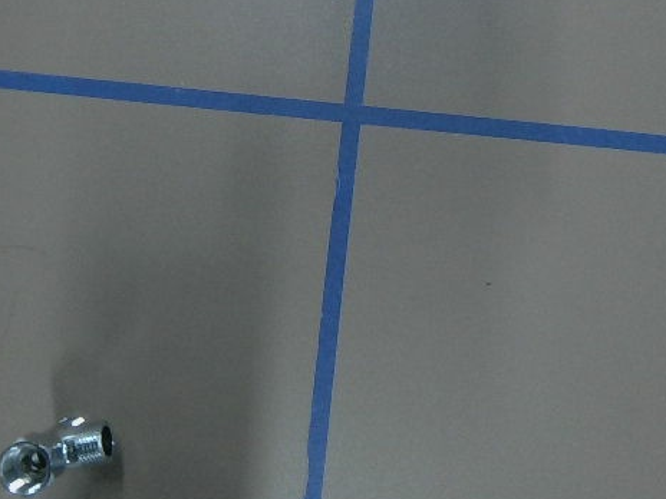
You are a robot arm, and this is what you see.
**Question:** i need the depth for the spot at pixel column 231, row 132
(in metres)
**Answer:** 0.355 m

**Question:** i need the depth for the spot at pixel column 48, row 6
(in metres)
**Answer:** 0.357 m

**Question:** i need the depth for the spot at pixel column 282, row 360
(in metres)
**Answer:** 0.352 m

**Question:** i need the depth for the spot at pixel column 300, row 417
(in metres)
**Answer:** 0.352 m

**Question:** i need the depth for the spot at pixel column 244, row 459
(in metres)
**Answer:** 0.351 m

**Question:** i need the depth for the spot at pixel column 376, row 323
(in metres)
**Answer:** 0.353 m

